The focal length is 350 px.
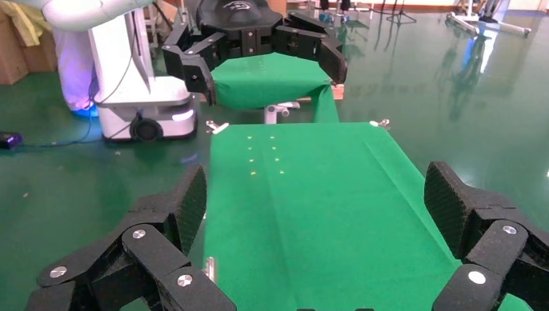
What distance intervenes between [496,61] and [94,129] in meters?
3.504

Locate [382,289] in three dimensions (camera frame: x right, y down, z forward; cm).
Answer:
(19.4, 24.1, 61.9)

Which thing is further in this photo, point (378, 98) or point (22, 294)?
point (378, 98)

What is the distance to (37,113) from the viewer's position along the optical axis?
2.319 m

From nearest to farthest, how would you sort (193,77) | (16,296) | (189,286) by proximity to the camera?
(189,286) < (193,77) < (16,296)

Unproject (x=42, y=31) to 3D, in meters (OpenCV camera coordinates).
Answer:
(-1.718, -0.923, 2.666)

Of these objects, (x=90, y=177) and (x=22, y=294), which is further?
(x=90, y=177)

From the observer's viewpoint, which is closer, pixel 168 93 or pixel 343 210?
pixel 343 210

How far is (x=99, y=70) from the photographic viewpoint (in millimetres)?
1841

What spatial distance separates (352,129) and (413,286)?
57.7 centimetres

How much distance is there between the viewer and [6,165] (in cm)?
184.0

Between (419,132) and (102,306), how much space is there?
235.5 cm

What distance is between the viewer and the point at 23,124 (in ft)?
7.220

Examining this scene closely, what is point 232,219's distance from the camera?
770 mm

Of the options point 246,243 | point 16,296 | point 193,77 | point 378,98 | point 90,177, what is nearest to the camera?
point 193,77

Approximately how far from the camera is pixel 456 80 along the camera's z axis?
114.60 inches

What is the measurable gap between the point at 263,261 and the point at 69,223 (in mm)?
1160

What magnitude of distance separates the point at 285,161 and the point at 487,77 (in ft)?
9.160

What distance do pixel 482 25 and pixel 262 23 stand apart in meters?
5.126

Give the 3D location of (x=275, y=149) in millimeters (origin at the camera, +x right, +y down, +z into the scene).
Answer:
(5, -19, 1013)

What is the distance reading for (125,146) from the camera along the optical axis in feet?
6.420

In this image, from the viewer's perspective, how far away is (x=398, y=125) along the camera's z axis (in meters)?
2.295

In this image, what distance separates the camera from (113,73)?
1.860m
